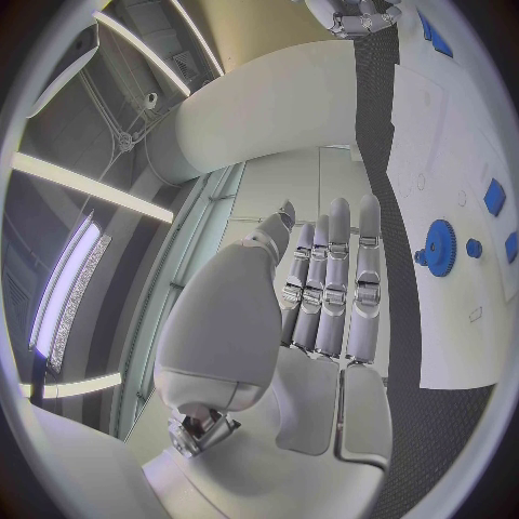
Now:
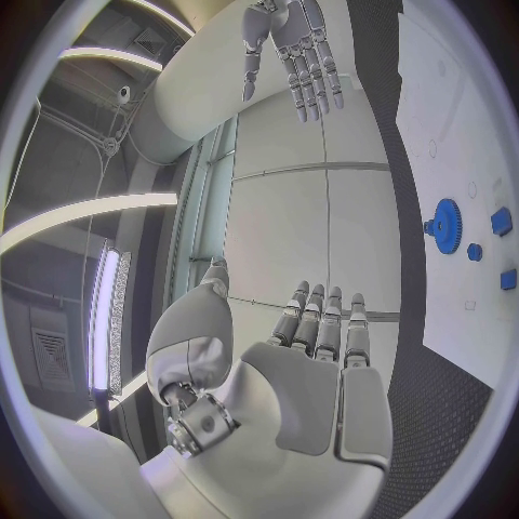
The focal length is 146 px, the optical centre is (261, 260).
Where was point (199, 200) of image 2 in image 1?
[193, 230]
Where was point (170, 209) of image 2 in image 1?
[164, 226]
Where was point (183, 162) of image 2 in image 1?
[187, 189]
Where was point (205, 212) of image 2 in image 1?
[197, 244]
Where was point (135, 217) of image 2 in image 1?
[128, 220]
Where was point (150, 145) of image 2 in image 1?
[161, 159]
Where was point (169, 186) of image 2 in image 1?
[168, 205]
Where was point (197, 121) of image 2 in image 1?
[208, 154]
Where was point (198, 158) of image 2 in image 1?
[202, 190]
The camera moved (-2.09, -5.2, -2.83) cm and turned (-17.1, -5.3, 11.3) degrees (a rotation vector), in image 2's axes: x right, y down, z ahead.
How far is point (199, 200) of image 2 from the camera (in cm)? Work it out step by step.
In image 1: (193, 230)
Lens distortion: too large to triangulate
Estimated depth ≈ 188.9 cm
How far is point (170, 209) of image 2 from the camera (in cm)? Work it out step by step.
In image 1: (164, 226)
Lens distortion: too large to triangulate
Estimated depth ≈ 153.2 cm
